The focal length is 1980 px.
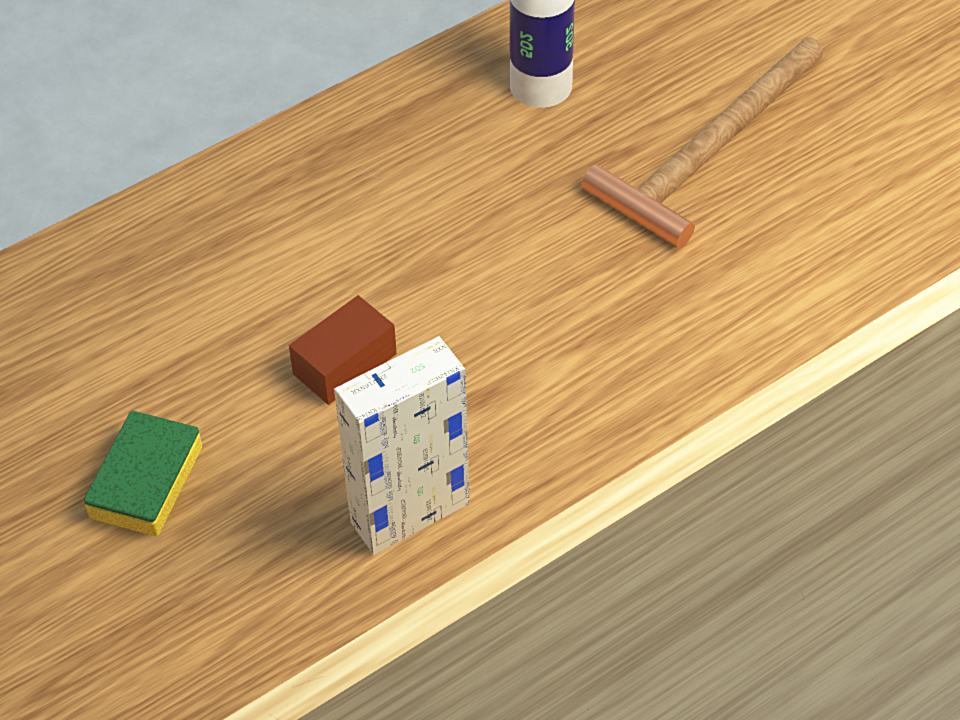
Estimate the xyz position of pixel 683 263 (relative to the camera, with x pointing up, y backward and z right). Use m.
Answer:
(0.086, -1.770, 0.182)

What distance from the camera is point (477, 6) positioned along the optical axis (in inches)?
129.44

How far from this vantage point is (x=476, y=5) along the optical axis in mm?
3289

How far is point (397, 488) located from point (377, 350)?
185 millimetres

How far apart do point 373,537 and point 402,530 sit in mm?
29

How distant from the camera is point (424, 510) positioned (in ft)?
5.19

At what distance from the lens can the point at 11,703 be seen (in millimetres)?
1510

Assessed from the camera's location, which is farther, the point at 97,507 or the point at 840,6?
the point at 840,6

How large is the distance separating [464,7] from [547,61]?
1477 millimetres

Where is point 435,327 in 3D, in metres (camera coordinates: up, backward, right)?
(0.028, -1.729, -0.039)

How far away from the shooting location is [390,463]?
4.937 ft

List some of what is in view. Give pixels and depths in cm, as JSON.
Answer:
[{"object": "block", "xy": [342, 348], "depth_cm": 166.4}, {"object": "sponge", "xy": [143, 473], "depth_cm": 160.5}]

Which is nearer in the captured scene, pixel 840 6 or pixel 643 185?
pixel 643 185

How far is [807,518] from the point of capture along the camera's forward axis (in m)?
1.14

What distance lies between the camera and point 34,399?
1687mm

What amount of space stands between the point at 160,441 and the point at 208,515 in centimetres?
7.4

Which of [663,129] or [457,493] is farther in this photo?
[663,129]

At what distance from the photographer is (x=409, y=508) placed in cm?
156.7
